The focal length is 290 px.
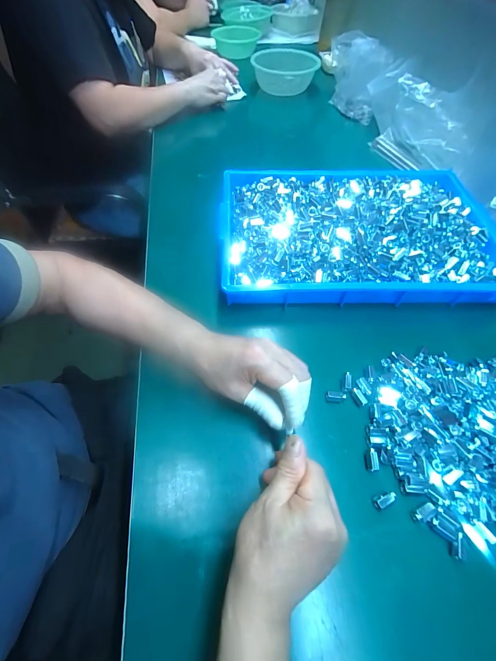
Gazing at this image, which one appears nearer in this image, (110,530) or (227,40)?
(110,530)

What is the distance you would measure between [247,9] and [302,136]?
2.125ft

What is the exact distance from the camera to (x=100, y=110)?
598mm

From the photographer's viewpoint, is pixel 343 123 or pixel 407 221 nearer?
pixel 407 221

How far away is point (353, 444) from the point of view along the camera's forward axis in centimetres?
32.2

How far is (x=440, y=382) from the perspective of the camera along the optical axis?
0.344 meters

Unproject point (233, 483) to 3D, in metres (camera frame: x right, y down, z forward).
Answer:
(-0.017, 0.161, 0.295)

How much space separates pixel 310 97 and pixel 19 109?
100.2 centimetres

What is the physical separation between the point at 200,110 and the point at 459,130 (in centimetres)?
57.4

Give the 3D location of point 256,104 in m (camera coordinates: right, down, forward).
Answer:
(0.019, -0.640, 0.830)

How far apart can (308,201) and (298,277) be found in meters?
0.140

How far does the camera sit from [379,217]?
1.373 feet

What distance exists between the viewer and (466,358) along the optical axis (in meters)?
0.379

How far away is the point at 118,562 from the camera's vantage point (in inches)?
13.54

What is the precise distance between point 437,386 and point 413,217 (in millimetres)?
247

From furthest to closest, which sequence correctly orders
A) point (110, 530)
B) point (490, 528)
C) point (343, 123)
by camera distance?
point (343, 123) → point (110, 530) → point (490, 528)

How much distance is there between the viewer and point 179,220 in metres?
0.811

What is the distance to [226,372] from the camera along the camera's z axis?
0.288m

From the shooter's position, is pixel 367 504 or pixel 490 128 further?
pixel 490 128

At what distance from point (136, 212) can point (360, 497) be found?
898 millimetres

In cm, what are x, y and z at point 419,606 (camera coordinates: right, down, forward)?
(14.9, 24.3, 25.3)

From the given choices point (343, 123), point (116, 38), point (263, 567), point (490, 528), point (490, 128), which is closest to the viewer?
point (263, 567)

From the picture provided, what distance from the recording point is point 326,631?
235 millimetres
